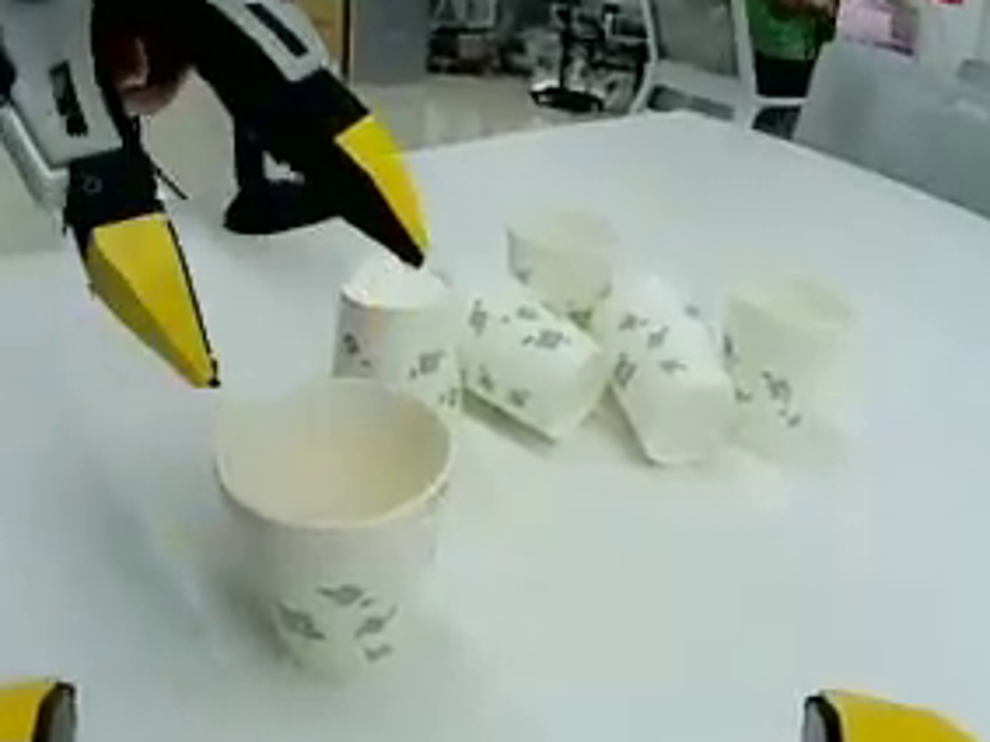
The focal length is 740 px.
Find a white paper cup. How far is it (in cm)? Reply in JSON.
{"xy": [334, 467], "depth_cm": 24.6}
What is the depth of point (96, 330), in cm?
46.1
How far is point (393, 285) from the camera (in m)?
0.343
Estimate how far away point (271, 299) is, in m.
0.510
